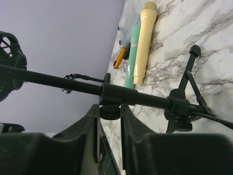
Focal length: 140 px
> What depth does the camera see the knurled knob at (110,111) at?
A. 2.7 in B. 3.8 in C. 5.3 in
C.
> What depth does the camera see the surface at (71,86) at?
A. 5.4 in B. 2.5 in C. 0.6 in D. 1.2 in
A.
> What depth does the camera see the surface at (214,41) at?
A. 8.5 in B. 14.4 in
A.
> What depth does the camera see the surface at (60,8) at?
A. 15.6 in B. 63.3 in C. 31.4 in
C.
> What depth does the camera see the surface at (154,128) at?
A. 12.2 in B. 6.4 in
A.
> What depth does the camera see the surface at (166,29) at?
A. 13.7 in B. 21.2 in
A.
